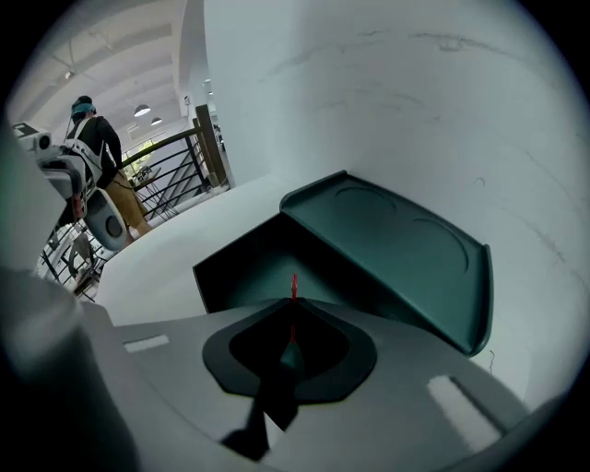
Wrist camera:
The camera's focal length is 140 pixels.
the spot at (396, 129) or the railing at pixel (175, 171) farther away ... the railing at pixel (175, 171)
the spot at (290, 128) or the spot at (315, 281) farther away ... the spot at (290, 128)
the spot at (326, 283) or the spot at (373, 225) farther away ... the spot at (326, 283)
